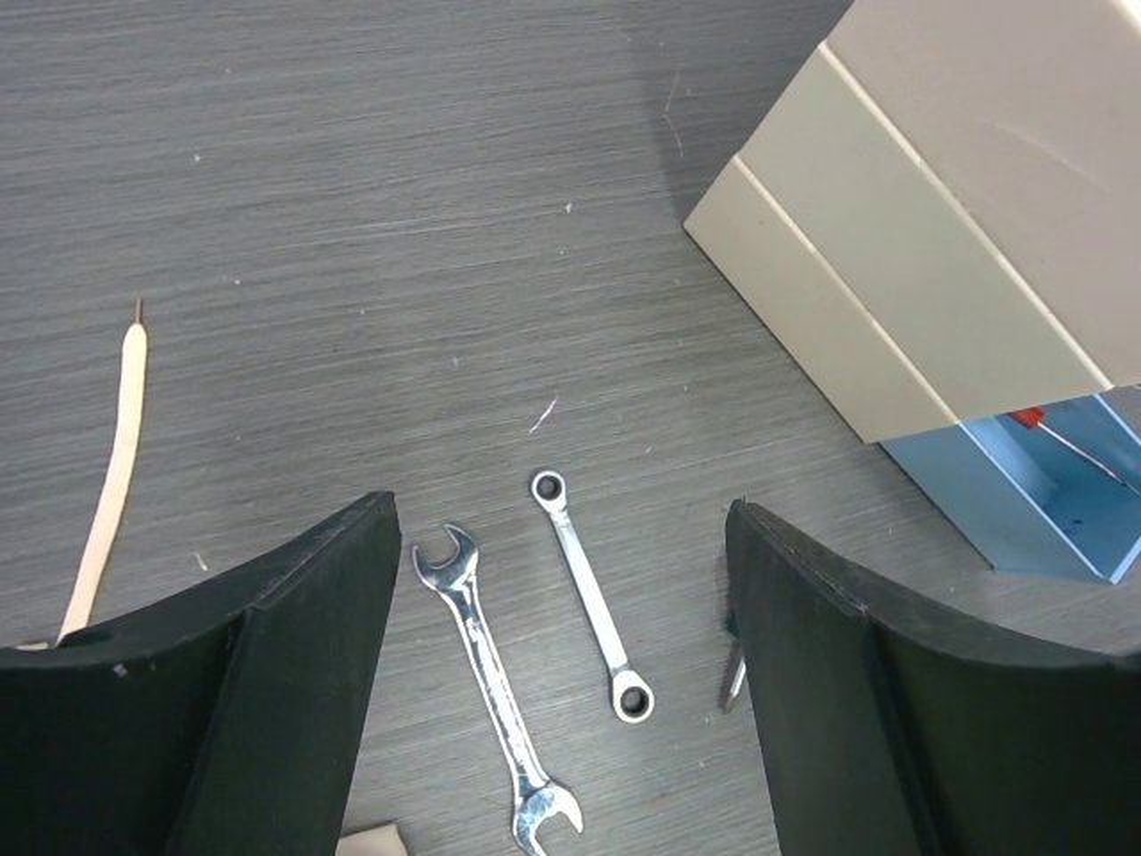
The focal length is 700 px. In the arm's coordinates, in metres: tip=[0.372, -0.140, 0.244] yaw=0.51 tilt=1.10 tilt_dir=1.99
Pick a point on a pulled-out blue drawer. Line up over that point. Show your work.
Pulled-out blue drawer: at (965, 471)
Where the gripper would land: (489, 550)
Gap right in the image ≈ 0.245 m
Gap up in the image ≈ 0.042 m
Image right, in the arm's axes = (cos(yaw), sin(yaw)) = (cos(0.51), sin(0.51)) = (0.873, 0.488)
Image up, in the arm's axes = (-sin(yaw), cos(yaw)) = (-0.488, 0.873)
Move = gap right × image right + gap up × image up = 0.245 × (0.873, 0.488) + 0.042 × (-0.488, 0.873) = (0.193, 0.156) m
New position = tip + move = (0.372, -0.140) + (0.193, 0.156) = (0.565, 0.016) m
Distance to move = √(0.193² + 0.156²) = 0.248 m
Lined up to begin with (within 0.02 m)? 0.248 ≥ 0.02, so no
